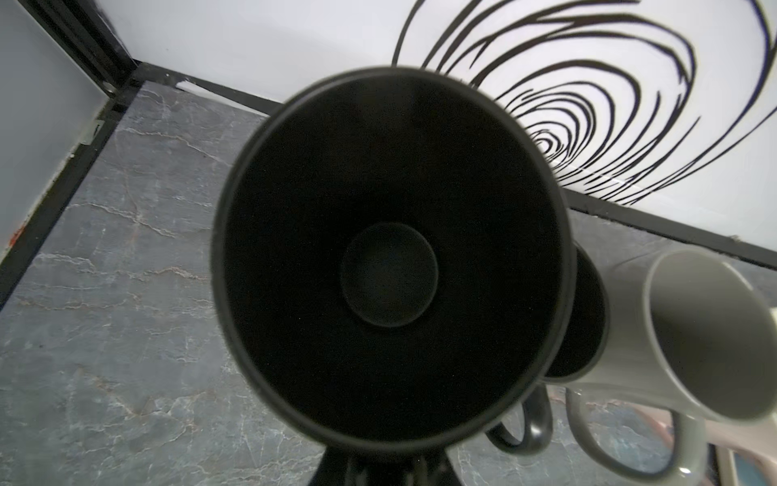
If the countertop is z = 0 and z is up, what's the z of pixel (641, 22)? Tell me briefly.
Its height is 4.8 in.
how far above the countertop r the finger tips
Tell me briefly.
The drop is 4.8 in.
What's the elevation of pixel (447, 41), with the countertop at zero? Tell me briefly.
It's 3.0 in up.
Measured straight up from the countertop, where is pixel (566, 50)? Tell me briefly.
Its height is 3.8 in.
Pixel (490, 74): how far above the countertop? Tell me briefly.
Its height is 2.5 in.
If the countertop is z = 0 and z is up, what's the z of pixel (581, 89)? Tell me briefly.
It's 2.9 in up.
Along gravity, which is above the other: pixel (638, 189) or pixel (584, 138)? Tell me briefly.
Pixel (584, 138) is higher.
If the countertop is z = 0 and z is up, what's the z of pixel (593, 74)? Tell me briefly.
It's 3.4 in up.
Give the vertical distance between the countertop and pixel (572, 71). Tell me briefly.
Its height is 3.3 in.
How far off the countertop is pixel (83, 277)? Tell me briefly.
Its height is 0.0 in.
